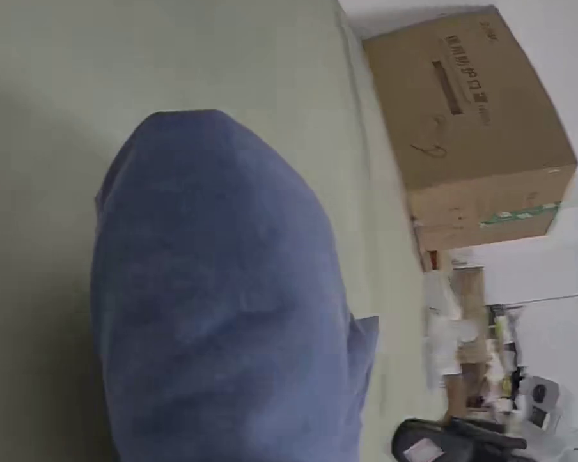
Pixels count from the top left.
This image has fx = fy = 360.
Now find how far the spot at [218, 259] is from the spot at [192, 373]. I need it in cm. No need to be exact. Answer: approx 2cm
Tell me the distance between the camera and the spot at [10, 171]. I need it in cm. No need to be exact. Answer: I'd estimate 9cm.
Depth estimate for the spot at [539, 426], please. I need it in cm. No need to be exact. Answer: Roughly 20cm.
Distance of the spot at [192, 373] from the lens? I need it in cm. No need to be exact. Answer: The depth is 6cm.
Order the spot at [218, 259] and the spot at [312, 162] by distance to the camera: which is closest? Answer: It looks like the spot at [218, 259] is nearer.
